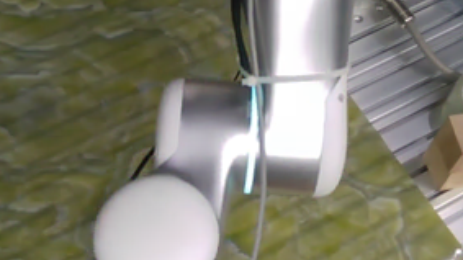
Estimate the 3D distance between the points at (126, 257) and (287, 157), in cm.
17.2
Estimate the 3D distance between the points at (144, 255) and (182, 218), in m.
0.038
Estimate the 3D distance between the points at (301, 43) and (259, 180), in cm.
12.3
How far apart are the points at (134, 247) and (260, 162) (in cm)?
15.1
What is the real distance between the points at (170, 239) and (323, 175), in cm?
16.6
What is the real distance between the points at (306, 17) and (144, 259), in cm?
23.0
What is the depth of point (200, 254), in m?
0.535
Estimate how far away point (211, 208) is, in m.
0.550
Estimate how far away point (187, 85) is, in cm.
65.6
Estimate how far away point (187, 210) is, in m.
0.544
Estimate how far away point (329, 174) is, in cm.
63.7
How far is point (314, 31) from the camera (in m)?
0.610
